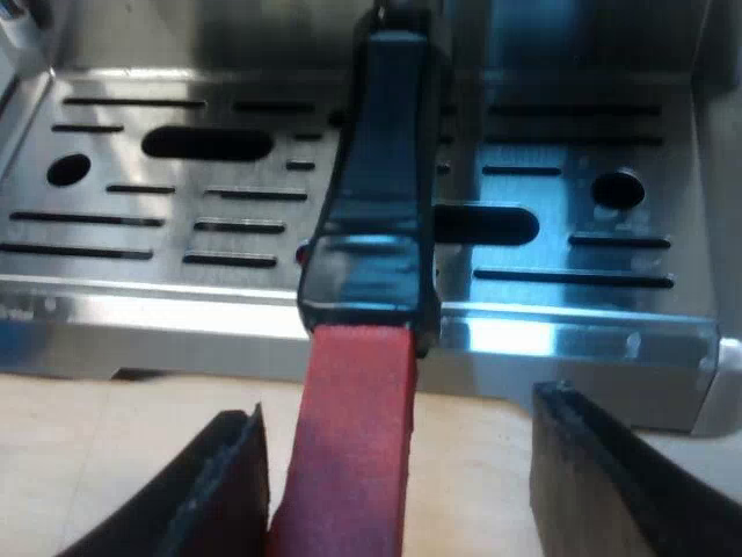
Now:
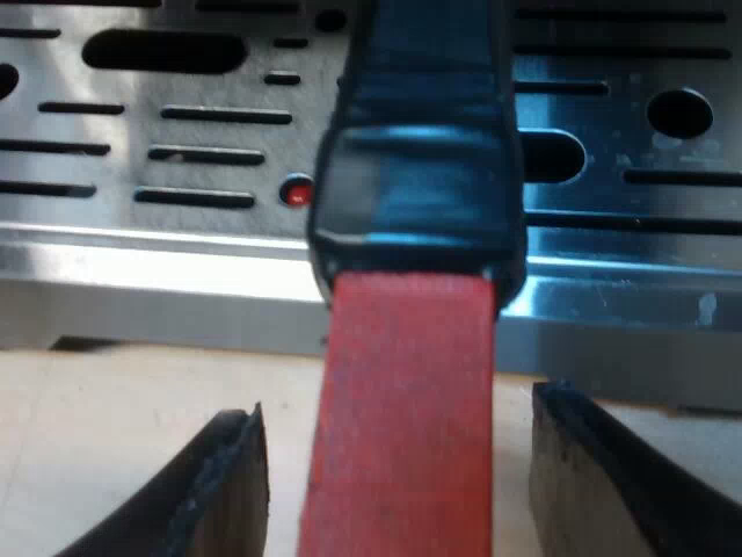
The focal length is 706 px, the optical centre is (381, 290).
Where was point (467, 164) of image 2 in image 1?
[397, 258]
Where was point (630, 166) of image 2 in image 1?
[574, 233]
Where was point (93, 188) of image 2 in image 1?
[151, 252]
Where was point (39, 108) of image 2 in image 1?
[107, 189]
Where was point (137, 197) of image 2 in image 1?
[185, 260]
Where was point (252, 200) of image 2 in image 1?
[274, 261]
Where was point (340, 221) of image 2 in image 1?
[317, 293]
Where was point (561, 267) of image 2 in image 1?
[518, 313]
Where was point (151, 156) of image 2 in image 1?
[196, 227]
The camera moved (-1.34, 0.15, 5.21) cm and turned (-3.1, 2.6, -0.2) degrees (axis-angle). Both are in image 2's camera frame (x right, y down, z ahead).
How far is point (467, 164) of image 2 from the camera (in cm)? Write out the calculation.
Same point in image 1: (397, 258)
Lens distortion: small
Without the rotation = (397, 258) rotated by (3.1, -2.6, 0.2) degrees = (365, 220)
Disparity in x = 365 - 467 = -102 px
Pixels from centre = 365 - 381 = -16 px
Depth = (focal length * move right - pixels from centre * move ahead) / disparity = (706 * (-1.34) - (-16) * 5.21) / (-102) = (-946.04 - (-83.36)) / (-102) = -862.68 / (-102) = 8.5 cm
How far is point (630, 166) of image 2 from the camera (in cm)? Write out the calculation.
Same point in image 1: (574, 233)
Lens distortion: small
Without the rotation = (574, 233) rotated by (3.1, -2.6, 0.2) degrees = (541, 196)
Disparity in x = 541 - 630 = -89 px
Pixels from centre = 541 - 381 = 160 px
Depth = (focal length * move right - pixels from centre * move ahead) / disparity = (706 * (-1.34) - 160 * 5.21) / (-89) = (-946.04 - 833.6) / (-89) = -1779.64 / (-89) = 20.0 cm
